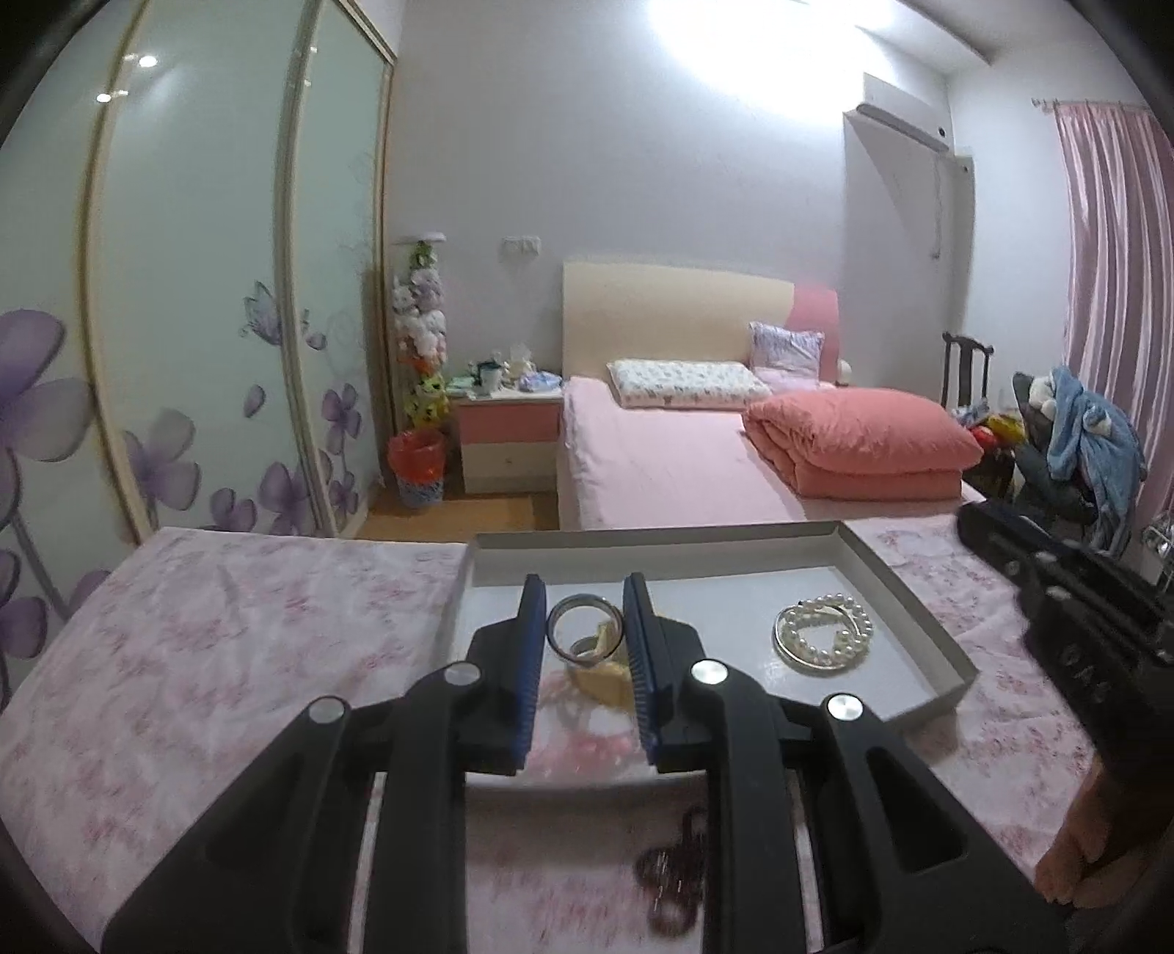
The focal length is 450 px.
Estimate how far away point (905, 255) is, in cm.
203.7
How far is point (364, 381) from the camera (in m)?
1.841
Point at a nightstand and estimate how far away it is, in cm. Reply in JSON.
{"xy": [507, 435], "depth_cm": 195.0}
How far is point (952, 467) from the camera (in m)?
1.078
